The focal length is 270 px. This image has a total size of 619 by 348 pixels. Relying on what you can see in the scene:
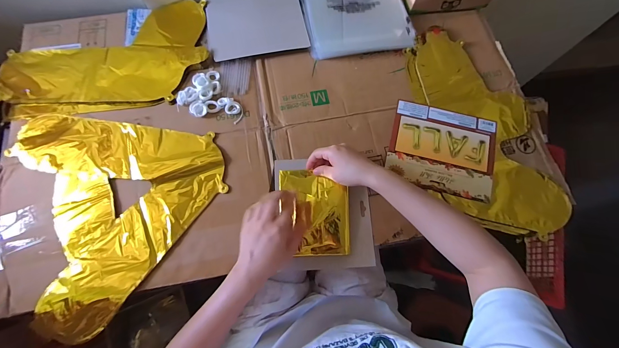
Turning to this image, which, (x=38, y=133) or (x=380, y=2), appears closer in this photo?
(x=38, y=133)

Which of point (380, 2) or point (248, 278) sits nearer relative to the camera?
point (248, 278)

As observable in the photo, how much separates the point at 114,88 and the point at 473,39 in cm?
75.0

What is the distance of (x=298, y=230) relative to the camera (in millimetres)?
427

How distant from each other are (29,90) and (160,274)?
464 millimetres

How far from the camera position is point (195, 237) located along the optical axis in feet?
1.518

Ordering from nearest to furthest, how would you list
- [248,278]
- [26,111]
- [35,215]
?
[248,278] < [35,215] < [26,111]

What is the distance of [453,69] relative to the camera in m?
0.559

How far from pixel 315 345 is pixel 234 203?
10.01 inches

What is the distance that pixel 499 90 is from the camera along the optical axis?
565 millimetres

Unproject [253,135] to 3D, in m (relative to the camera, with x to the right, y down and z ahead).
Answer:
(-0.105, -0.073, 0.516)

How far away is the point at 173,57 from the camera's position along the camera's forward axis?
1.812 ft

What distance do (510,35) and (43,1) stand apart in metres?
1.600

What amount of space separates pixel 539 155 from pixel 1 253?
0.979 m

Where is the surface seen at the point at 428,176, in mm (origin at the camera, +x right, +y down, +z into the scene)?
(217, 5, 499)

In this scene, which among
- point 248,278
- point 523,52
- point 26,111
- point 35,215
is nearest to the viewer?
point 248,278

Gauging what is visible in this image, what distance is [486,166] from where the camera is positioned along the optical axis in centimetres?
50.9

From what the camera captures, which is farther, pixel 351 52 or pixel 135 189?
pixel 351 52

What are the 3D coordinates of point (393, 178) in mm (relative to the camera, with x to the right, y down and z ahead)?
(128, 7, 415)

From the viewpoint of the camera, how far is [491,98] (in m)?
0.542

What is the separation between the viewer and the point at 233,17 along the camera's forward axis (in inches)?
22.90

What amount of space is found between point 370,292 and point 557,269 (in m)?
0.594

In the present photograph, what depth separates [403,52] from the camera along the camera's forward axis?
0.576 m
